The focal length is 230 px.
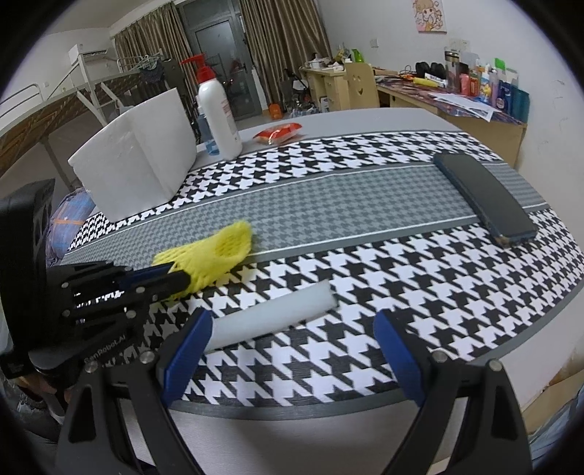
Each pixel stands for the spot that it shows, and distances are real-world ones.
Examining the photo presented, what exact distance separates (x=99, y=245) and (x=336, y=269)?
39.0 centimetres

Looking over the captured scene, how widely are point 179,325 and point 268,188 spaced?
183 mm

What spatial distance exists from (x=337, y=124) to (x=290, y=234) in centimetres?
30.4

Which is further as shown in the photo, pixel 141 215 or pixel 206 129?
pixel 206 129

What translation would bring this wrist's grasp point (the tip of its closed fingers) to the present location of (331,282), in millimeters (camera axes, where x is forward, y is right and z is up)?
(33, 28, 12)

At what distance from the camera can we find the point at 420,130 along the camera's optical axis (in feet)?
1.057

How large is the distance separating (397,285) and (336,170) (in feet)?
0.551

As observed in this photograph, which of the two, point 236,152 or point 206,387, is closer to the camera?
point 206,387

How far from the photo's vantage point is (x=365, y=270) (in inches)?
6.41

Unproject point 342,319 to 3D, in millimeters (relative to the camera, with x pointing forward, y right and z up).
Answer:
(142, 33, -47)

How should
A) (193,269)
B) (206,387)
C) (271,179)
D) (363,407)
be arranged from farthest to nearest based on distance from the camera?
(271,179) → (193,269) → (206,387) → (363,407)

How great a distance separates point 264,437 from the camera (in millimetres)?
97

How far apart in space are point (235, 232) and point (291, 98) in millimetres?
3306

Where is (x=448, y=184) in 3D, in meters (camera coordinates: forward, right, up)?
(0.210, 0.185, 0.076)

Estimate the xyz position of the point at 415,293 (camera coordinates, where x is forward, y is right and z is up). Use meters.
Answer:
(0.141, 0.088, -0.032)

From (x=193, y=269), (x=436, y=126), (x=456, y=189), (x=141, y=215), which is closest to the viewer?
(x=193, y=269)

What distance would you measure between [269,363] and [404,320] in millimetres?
93

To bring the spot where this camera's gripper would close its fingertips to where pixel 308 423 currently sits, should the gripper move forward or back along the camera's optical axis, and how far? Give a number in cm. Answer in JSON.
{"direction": "back", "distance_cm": 2.9}

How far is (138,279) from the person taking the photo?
0.149 metres

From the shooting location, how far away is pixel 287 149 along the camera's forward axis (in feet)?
1.087

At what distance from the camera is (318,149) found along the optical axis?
0.312m

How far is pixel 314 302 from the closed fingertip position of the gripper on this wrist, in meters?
0.018

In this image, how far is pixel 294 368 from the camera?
126 millimetres

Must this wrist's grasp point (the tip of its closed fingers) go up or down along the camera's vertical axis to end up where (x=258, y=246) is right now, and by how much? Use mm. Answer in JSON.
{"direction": "up", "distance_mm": 38}

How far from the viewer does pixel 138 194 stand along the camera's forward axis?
28.2cm

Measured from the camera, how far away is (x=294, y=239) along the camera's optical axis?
0.650ft

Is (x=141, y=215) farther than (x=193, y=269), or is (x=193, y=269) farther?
(x=141, y=215)
